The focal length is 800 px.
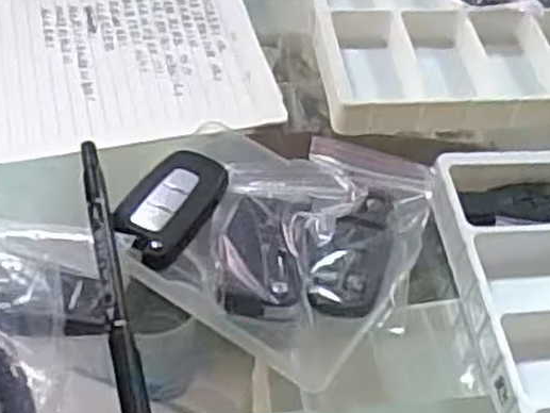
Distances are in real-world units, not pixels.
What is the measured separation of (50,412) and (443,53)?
1.088 ft

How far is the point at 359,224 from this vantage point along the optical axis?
394mm

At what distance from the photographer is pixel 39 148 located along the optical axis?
43.1 centimetres

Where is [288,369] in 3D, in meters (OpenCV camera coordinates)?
(0.007, 0.071, 0.359)

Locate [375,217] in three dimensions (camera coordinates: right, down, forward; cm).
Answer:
(5.0, 0.6, 39.6)

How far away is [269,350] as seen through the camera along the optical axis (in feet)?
1.189

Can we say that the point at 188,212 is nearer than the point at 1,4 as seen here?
Yes

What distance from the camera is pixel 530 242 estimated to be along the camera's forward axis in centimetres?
39.9

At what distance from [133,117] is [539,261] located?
0.233m

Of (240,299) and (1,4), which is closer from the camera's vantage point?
(240,299)

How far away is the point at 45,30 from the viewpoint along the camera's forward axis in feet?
1.604

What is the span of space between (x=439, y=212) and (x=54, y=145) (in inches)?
8.07

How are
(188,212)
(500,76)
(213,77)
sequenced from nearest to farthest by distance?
(188,212)
(213,77)
(500,76)

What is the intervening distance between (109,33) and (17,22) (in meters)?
0.054

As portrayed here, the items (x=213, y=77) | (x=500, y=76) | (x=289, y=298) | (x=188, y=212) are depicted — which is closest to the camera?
(x=289, y=298)

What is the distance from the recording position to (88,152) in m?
0.378

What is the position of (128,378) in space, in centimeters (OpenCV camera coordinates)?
(-5.8, 6.9, 33.6)

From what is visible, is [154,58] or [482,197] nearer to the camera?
[482,197]

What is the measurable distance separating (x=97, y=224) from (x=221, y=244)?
5.6cm

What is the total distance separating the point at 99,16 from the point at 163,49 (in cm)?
4.9

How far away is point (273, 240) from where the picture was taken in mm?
372

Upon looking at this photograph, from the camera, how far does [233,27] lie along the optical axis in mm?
495

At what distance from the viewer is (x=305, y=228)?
378 millimetres
